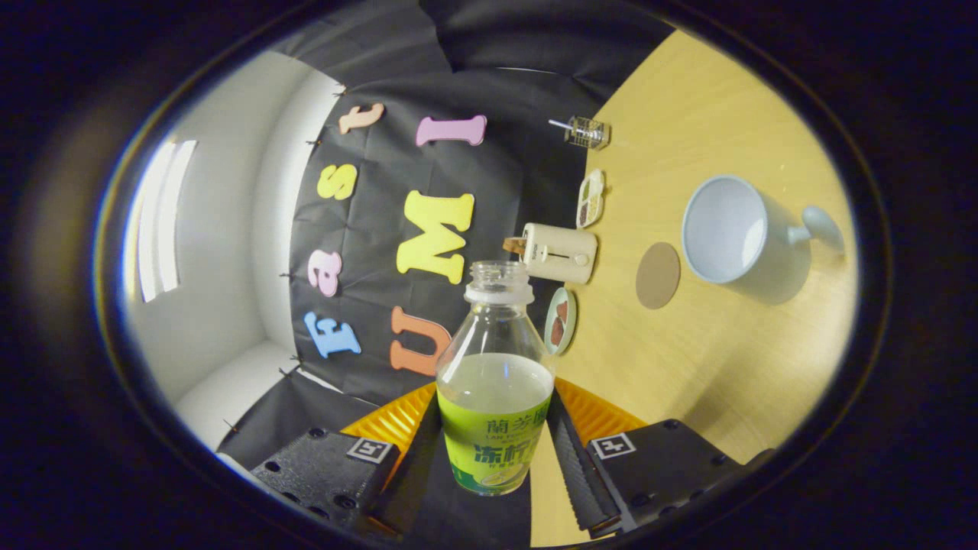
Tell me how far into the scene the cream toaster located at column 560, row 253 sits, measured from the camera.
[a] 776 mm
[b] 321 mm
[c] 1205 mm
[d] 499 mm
d
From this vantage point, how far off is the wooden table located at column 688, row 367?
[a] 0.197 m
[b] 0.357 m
a
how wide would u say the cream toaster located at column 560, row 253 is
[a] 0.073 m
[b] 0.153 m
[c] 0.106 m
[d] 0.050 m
b
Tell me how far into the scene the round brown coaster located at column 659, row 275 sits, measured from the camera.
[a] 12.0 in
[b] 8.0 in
a
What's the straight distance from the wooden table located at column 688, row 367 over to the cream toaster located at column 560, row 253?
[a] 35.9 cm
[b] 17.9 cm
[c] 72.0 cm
a
